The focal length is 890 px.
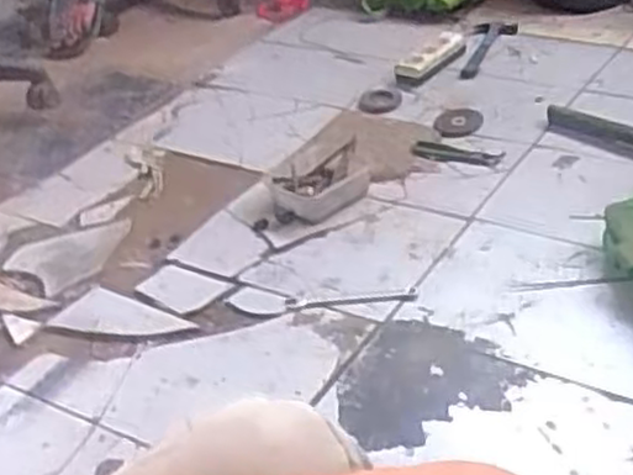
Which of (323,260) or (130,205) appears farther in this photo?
(130,205)

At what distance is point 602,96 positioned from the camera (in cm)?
164.1

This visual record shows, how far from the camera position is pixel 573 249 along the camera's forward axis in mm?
1285

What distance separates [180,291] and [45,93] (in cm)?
69.2

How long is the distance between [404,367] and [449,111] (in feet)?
2.232

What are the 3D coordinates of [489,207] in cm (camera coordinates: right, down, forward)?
(27.8, -4.7, 140.1)

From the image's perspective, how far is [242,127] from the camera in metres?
1.739

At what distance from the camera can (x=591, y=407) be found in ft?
3.405

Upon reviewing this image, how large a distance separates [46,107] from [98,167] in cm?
24.8

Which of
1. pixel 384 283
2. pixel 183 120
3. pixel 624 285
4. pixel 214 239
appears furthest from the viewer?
pixel 183 120

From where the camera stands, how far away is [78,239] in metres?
1.460

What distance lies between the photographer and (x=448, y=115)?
166.7 cm

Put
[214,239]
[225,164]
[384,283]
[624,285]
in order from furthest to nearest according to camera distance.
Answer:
[225,164], [214,239], [384,283], [624,285]

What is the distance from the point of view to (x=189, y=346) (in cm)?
121.8

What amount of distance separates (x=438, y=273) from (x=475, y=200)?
0.195m

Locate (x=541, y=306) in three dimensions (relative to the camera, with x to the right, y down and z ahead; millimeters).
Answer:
(307, 95, 1186)

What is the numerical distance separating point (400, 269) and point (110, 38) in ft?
3.578

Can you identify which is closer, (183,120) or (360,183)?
(360,183)

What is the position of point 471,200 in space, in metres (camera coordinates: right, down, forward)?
(0.254, -0.060, 1.424)

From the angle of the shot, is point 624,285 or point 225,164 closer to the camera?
point 624,285

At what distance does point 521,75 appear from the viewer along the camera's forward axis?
173.5 cm

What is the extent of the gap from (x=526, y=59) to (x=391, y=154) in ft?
1.355

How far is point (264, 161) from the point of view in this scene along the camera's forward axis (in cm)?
159.7
